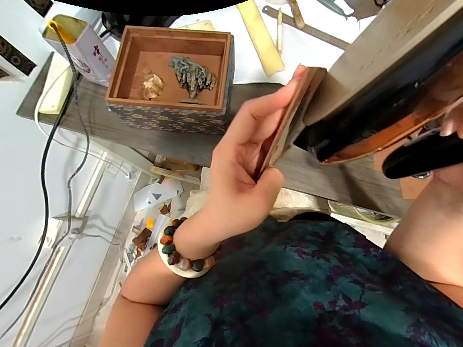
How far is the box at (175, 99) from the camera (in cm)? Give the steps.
Edges: (109, 81), (233, 81)
True span across the view ≈ 25.1 cm
Apparent span = 233 - 109 = 124 px
Focal length ≈ 200 px
Distance = focal length × true span / apparent span = 200 × 25.1 / 124 = 40.5 cm
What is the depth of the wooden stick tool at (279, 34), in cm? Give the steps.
Edges: (279, 8), (279, 54)
True span across the view ≈ 11.1 cm
Apparent span = 54 - 8 = 46 px
Distance = focal length × true span / apparent span = 200 × 11.1 / 46 = 48.3 cm
